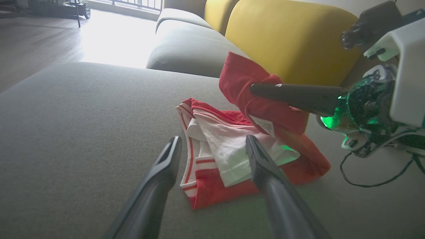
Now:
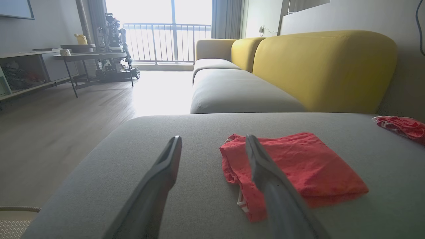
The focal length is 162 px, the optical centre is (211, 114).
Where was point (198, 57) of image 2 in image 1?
[165, 6]
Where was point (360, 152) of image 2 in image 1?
[317, 133]
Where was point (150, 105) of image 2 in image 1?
[100, 53]
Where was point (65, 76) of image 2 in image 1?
out of view
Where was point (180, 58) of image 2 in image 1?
[144, 2]
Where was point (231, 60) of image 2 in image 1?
[204, 16]
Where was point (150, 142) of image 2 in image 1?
[74, 96]
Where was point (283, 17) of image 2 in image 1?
out of view
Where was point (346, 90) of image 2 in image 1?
[311, 69]
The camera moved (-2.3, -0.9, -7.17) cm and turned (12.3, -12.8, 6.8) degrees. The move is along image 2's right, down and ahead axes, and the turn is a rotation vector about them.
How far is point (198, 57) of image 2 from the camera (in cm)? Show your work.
In image 1: (165, 6)
Lens distortion: small
Corrected for the turn = (165, 6) rotated by (-12.3, 12.8, -6.8) degrees = (196, 57)
Disparity in x = 196 - 198 = -2 px, too small to triangulate
Estimated depth ≈ 278.6 cm
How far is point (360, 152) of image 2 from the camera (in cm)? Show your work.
In image 1: (317, 133)
Lens distortion: too large to triangulate
Estimated depth ≈ 35.2 cm
